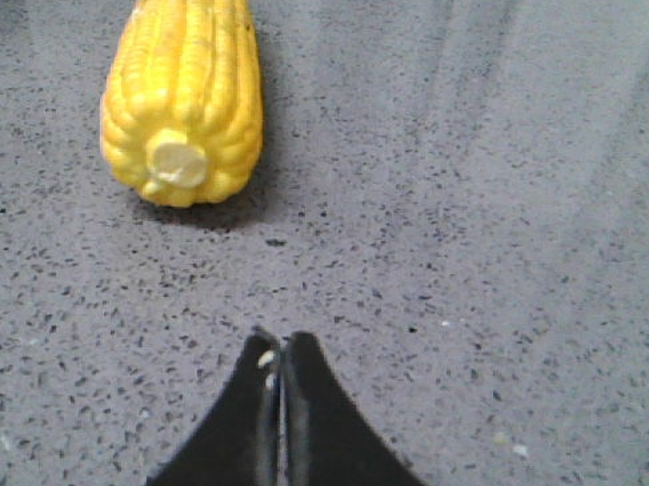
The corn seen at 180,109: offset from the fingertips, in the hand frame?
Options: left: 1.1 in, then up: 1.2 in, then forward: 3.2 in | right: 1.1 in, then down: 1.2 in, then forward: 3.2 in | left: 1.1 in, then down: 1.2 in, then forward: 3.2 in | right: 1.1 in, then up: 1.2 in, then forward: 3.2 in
left: 1.1 in, then up: 1.2 in, then forward: 3.2 in
